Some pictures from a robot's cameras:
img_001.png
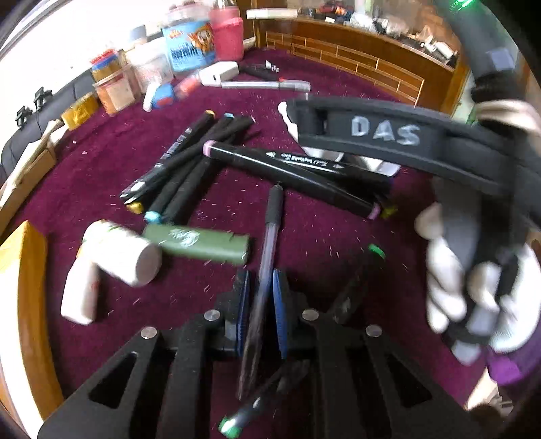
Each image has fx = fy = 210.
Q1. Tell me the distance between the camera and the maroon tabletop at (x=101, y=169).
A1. 205 millimetres.

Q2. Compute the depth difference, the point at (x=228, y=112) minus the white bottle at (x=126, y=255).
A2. 129 millimetres.

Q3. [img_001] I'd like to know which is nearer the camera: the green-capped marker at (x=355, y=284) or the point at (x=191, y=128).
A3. The green-capped marker at (x=355, y=284).

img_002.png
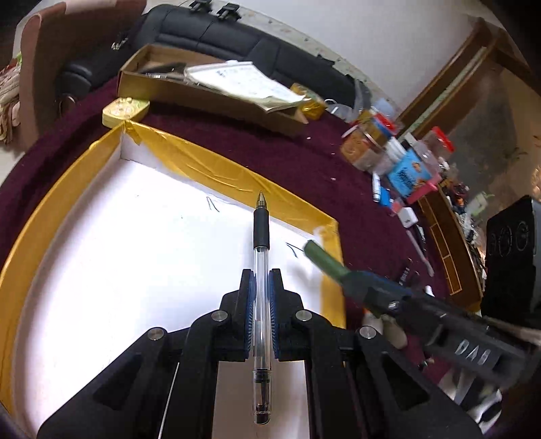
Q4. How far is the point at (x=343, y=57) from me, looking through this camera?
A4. 1125 millimetres.

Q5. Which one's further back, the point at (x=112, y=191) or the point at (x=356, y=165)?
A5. The point at (x=356, y=165).

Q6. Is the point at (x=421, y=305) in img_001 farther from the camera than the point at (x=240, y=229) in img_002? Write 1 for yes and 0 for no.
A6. 0

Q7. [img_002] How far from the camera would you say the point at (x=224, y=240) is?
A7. 173 millimetres.

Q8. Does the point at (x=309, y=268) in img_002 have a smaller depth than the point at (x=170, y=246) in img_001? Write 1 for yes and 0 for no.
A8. 0

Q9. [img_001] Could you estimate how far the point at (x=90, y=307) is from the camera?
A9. 105 millimetres.

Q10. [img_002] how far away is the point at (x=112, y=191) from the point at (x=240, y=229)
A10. 120 millimetres.

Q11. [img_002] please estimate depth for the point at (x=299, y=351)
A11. 65 millimetres.

